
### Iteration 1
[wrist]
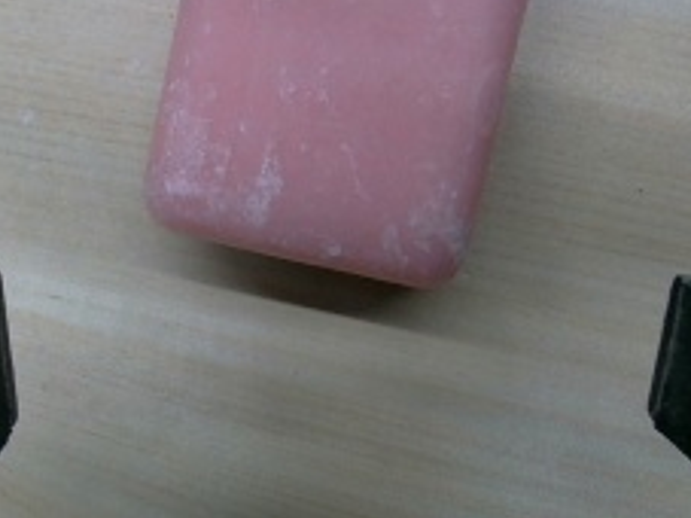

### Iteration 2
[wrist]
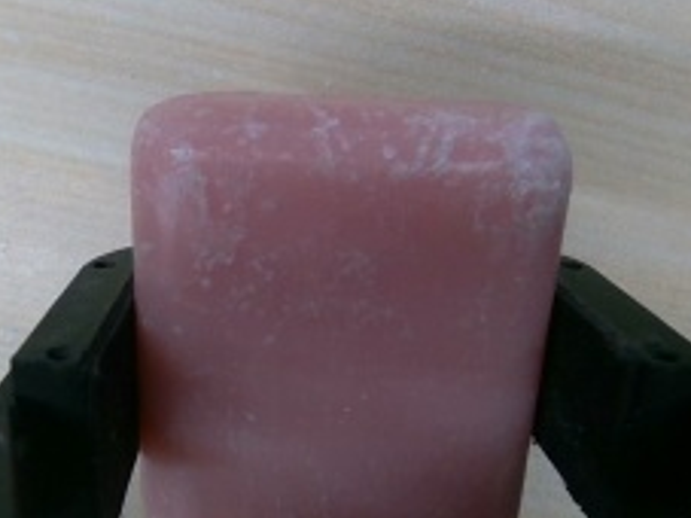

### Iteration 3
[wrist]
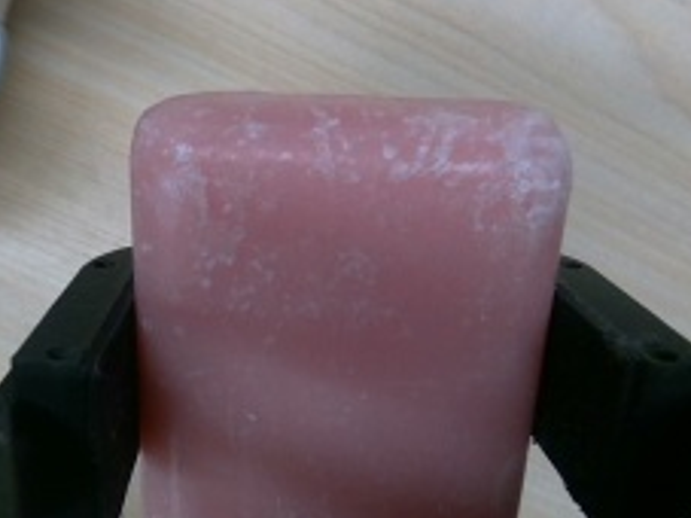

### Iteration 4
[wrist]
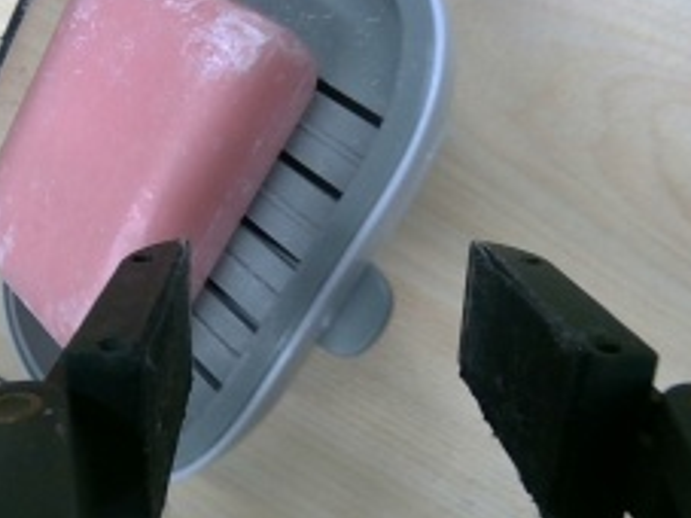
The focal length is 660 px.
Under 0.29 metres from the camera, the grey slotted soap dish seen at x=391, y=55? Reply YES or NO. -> YES
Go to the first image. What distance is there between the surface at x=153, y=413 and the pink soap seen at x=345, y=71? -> 0.081 metres
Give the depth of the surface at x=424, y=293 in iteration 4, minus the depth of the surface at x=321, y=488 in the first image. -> 0.049 metres
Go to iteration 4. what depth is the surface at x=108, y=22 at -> 0.131 metres
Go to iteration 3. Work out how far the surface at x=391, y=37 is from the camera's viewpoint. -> 0.158 metres
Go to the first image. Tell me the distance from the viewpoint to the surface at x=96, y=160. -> 0.129 metres
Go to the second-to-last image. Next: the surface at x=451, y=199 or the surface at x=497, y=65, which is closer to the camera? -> the surface at x=451, y=199
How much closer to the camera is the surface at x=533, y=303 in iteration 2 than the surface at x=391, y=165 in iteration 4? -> 0.053 metres
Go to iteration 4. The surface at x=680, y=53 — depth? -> 0.169 metres
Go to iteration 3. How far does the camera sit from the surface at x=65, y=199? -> 0.166 metres
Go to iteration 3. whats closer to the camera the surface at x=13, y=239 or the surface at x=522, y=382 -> the surface at x=522, y=382
